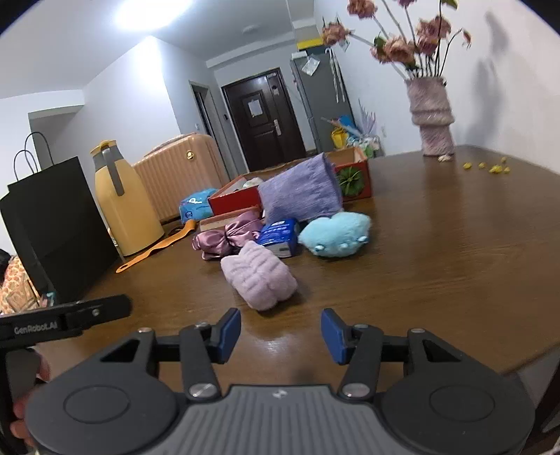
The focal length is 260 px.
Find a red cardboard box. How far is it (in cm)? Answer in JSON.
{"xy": [232, 203], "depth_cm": 51.1}
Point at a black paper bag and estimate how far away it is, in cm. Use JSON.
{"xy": [60, 223], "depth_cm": 46.0}
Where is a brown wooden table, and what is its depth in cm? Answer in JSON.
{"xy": [437, 266], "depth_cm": 23.3}
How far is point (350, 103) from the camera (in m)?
2.70
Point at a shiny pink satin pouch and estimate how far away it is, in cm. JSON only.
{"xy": [224, 238], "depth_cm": 40.1}
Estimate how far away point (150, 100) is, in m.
2.42
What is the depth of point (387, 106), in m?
1.51
